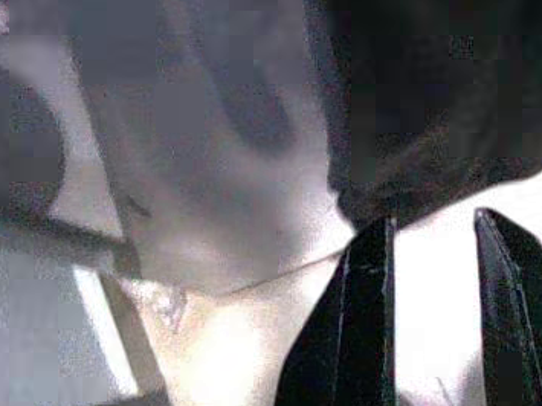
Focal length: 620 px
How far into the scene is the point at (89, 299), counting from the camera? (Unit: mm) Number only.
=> 633
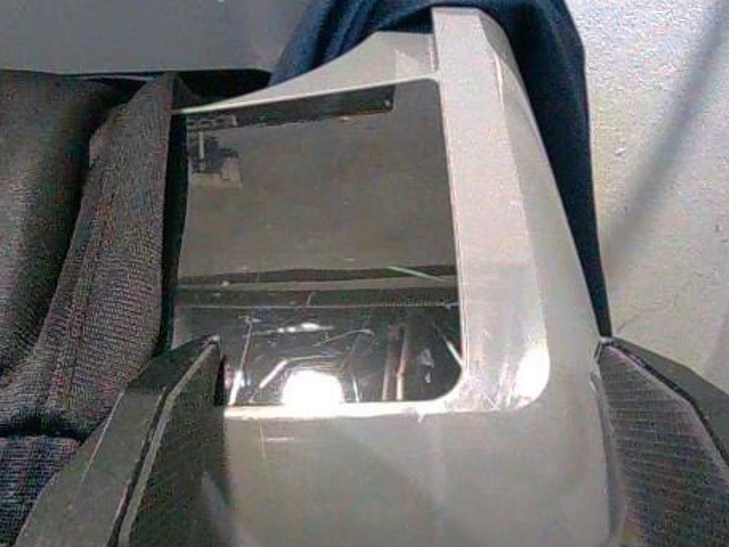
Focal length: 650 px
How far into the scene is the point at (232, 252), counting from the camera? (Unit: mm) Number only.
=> 125
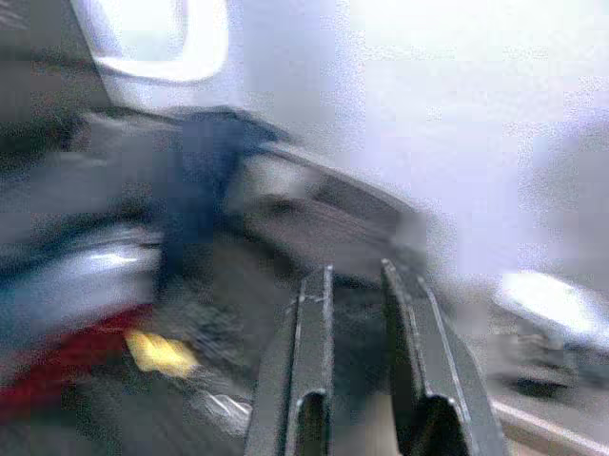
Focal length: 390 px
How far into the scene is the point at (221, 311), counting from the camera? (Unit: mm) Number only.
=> 195
